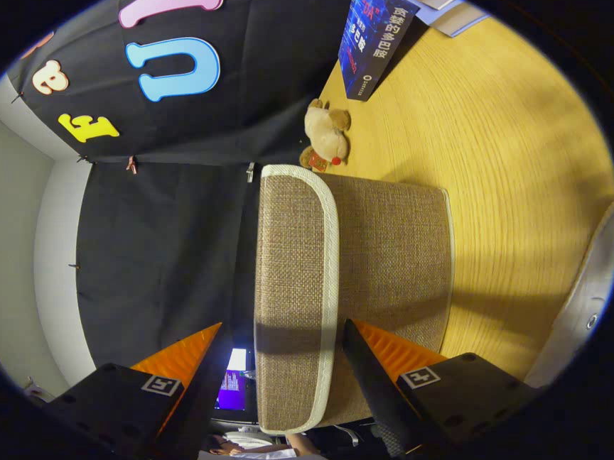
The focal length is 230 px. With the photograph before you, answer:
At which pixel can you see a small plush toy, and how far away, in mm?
(326, 137), 449 mm

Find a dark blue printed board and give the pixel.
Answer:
(374,37)

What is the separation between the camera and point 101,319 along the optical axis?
827 millimetres

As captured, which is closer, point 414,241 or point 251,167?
point 414,241

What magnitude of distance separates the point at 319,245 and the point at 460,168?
0.17 meters

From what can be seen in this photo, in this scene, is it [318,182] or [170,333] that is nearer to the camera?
[318,182]

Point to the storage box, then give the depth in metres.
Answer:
(352, 279), 0.159 metres

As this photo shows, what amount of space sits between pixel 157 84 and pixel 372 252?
88.1 cm

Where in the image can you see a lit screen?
[234, 390]

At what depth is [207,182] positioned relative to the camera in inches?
42.53

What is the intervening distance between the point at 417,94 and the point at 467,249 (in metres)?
0.22

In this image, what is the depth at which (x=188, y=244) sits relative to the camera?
1014 millimetres

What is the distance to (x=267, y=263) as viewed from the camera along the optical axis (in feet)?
0.45

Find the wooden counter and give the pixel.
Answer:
[508, 179]

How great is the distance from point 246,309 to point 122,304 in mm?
697

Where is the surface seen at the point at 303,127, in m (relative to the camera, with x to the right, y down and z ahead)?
(-0.006, -0.495, 0.894)

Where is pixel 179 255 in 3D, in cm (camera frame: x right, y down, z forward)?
(-61.0, 14.4, 99.6)

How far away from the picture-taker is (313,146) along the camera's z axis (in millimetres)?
489

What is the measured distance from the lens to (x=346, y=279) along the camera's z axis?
15.8cm

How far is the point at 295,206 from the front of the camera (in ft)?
0.47

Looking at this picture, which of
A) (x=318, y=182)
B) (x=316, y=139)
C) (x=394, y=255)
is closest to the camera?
(x=318, y=182)

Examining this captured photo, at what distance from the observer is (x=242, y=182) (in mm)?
1109
